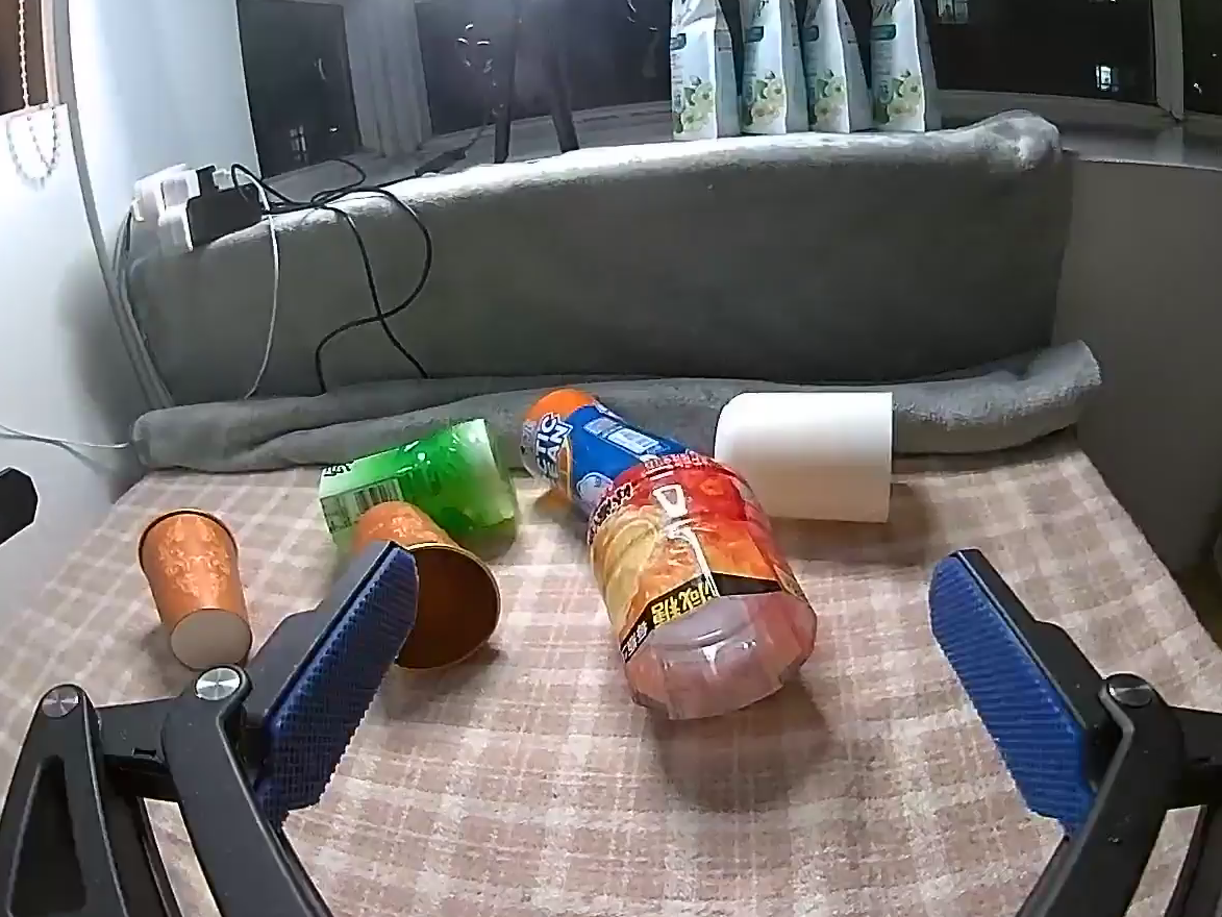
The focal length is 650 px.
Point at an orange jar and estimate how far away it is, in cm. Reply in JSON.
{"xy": [702, 589], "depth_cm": 22.7}
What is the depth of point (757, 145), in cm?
41.6
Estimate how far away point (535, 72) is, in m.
0.477
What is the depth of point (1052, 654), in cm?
7.2
